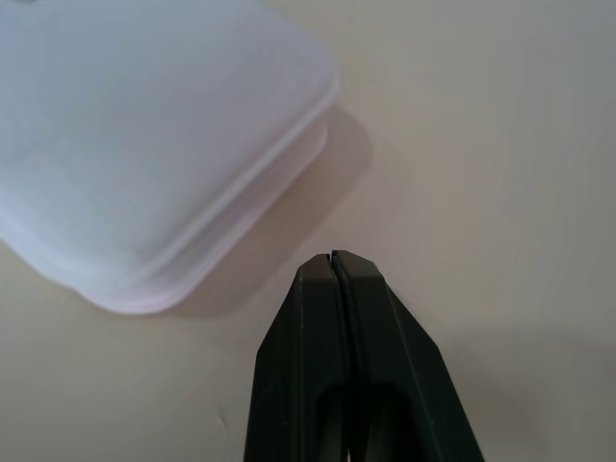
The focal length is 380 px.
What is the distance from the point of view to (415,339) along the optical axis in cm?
6.5

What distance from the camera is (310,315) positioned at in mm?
67

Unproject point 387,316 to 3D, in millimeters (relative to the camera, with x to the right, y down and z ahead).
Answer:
(15, 15, 65)

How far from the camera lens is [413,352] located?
62 mm

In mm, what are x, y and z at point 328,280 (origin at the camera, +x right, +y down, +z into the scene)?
(5, 10, 74)

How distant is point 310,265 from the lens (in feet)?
0.28

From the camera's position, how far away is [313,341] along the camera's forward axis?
0.206 ft

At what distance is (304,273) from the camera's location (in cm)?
7.9

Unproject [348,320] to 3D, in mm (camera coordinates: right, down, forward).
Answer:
(8, 15, 66)

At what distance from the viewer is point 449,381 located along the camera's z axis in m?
0.06

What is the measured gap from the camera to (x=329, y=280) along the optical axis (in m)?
0.07

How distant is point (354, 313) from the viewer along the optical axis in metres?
0.07
